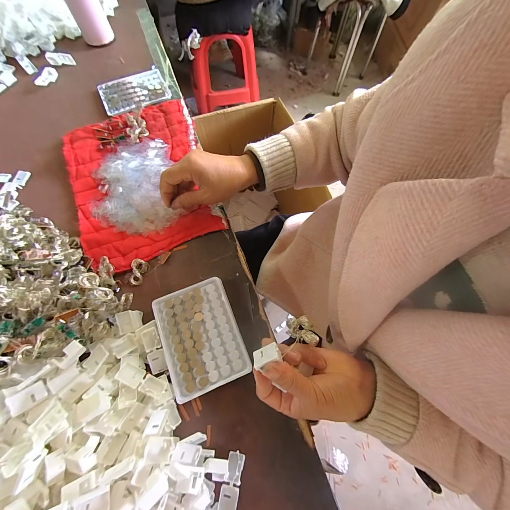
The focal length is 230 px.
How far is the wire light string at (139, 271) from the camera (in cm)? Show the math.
Edges: (138, 258), (138, 286)
Actual size ~ 4.0 cm
Size in pixels = 286 - 258 = 28 px
Depth = focal length * actual size / size in pixels = 230 * 4.0 / 28 = 32.9 cm
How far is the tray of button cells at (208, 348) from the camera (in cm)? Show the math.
Edges: (178, 290), (214, 389)
Actual size ~ 13.9 cm
Size in pixels = sqrt((214 - 178)**2 + (389 - 290)**2) = 105 px
Depth = focal length * actual size / size in pixels = 230 * 13.9 / 105 = 30.4 cm
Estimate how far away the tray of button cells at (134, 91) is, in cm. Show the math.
Edges: (102, 103), (165, 81)
Actual size ~ 13.7 cm
Size in pixels = sqrt((165 - 102)**2 + (103 - 81)**2) = 67 px
Depth = focal length * actual size / size in pixels = 230 * 13.7 / 67 = 47.0 cm
